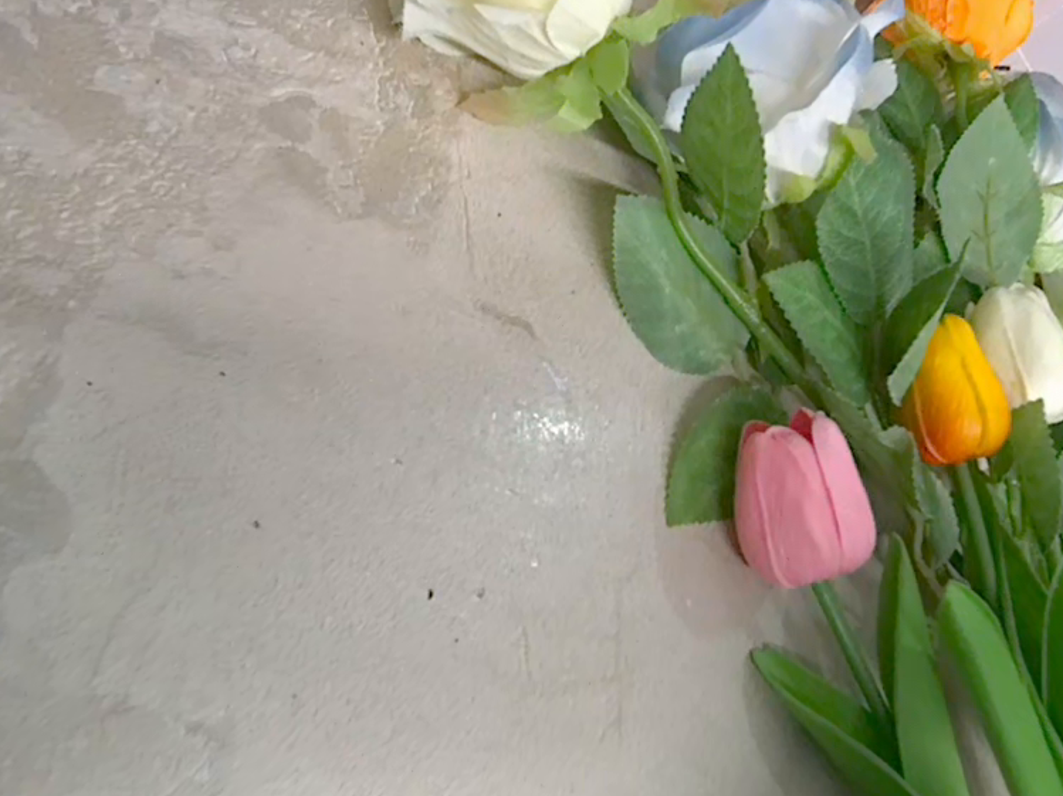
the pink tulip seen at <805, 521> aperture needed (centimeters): 3.5
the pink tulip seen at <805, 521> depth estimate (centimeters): 24.9
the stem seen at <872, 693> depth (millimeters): 264
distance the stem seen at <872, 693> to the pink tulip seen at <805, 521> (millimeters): 53
